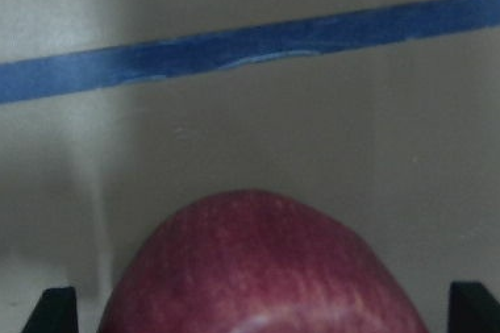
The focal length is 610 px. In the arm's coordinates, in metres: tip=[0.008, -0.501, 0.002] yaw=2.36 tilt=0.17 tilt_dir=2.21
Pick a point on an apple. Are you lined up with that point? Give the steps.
Apple: pixel (269, 300)
Spot straight below the gripper: (258, 298)
Error right in the image ≈ -0.005 m
Error up in the image ≈ 0.016 m
Image right, in the arm's axes = (cos(yaw), sin(yaw)) = (cos(2.36), sin(2.36)) = (-0.710, 0.704)
Image up, in the arm's axes = (-sin(yaw), cos(yaw)) = (-0.704, -0.710)
Move = error right * image right + error up * image up = -0.005 * (-0.710, 0.704) + 0.016 * (-0.704, -0.710) = (-0.008, -0.015) m
New position = tip + move = (0.008, -0.501) + (-0.008, -0.015) = (0.000, -0.516) m
Length of the move = sqrt((-0.008)^2 + (-0.015)^2) = 0.017 m
Lined up (within 0.02 m)? 0.017 < 0.02, so yes
